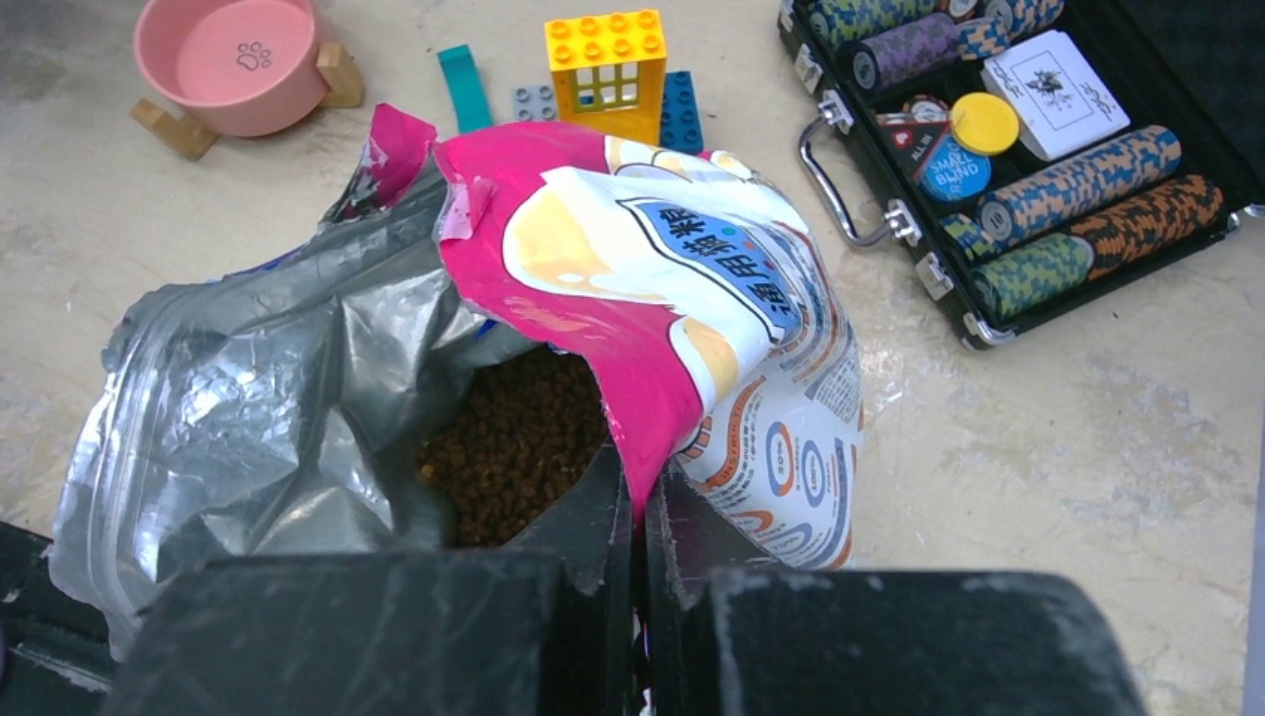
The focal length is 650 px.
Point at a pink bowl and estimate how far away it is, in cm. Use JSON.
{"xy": [225, 51], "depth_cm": 47.6}
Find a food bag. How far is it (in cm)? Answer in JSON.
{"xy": [625, 245], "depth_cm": 15.0}
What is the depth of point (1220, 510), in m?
0.424
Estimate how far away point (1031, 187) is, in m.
0.431
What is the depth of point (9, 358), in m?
0.441
